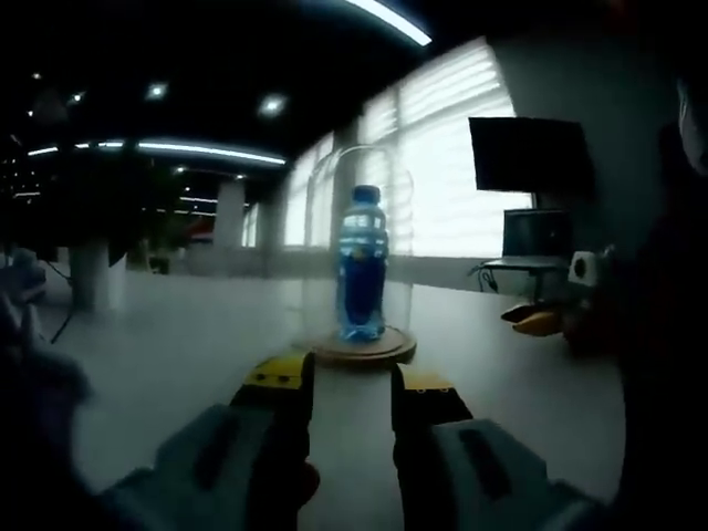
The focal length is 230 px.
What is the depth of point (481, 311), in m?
0.57
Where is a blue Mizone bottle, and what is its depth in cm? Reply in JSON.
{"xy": [362, 235], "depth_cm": 29.7}
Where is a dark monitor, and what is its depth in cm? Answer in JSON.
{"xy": [522, 154], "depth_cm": 77.4}
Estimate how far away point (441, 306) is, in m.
0.64
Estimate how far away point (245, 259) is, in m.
1.08
